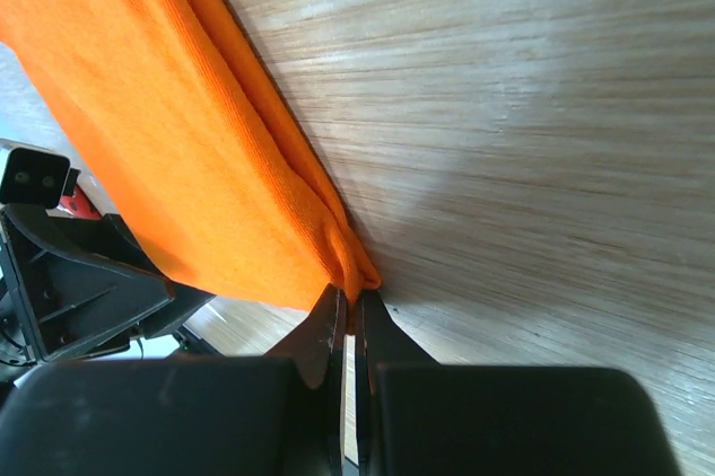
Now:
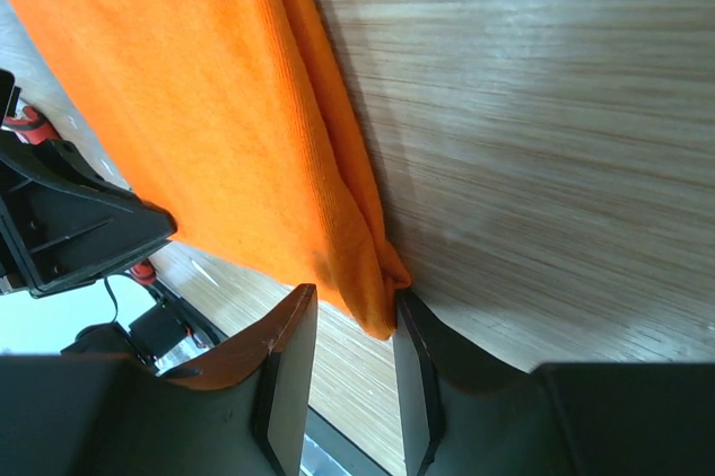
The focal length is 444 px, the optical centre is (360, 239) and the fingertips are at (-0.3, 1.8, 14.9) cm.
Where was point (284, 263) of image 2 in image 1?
[273, 283]
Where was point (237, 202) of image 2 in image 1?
[219, 230]
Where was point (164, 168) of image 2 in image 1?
[161, 209]
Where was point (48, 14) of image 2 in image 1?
[50, 80]
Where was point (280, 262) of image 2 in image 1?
[270, 283]
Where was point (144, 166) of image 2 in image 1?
[146, 211]
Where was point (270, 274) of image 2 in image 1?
[268, 300]
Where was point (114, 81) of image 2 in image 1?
[105, 130]
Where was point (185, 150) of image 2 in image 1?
[169, 188]
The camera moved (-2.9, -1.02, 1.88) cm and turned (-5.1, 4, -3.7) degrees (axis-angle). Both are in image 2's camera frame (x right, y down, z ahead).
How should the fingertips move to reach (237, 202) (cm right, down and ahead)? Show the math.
Match in image 1: (219, 230)
Lens distortion: small
Corrected for the turn = (219, 230) rotated by (5.1, -4, 3.7) degrees = (185, 179)
Shift in x = 185 - 237 = -52 px
Pixels from centre = 185 - 360 = -175 px
Depth = (focal length * move right - pixels from centre * move ahead) / shift = (444 * (-2.9) - (-175) * 1.88) / (-52) = (-1287.6 - (-329)) / (-52) = -958.6 / (-52) = 18.4 cm
Right of the camera = (x - centre x) * depth / focal length = (237 - 360) * 18.4 / 444 = -5.1 cm
Down from the camera = (y - centre y) * depth / focal length = (202 - 239) * 18.4 / 444 = -1.5 cm
Offset = (right, down, depth) - fingertips = (-5.1, -1.5, 18.4) - (-0.3, 1.8, 14.9) = (-4.8, -3.3, 3.5) cm
Between the fingers? no
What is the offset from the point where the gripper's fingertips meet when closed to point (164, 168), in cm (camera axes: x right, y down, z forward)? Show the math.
Match in image 1: (161, 209)
Lens distortion: small
Corrected for the turn = (161, 209) rotated by (5.1, -4, 3.7) degrees = (124, 153)
Shift in x = 124 - 164 = -40 px
Pixels from centre = 124 - 360 = -236 px
Depth = (focal length * move right - pixels from centre * move ahead) / shift = (444 * (-2.9) - (-236) * 1.88) / (-40) = (-1287.6 - (-443.68)) / (-40) = -843.92 / (-40) = 21.1 cm
Right of the camera = (x - centre x) * depth / focal length = (164 - 360) * 21.1 / 444 = -9.3 cm
Down from the camera = (y - centre y) * depth / focal length = (168 - 239) * 21.1 / 444 = -3.4 cm
Offset = (right, down, depth) - fingertips = (-9.3, -3.4, 21.1) - (-0.3, 1.8, 14.9) = (-9.0, -5.2, 6.2) cm
Between the fingers? no
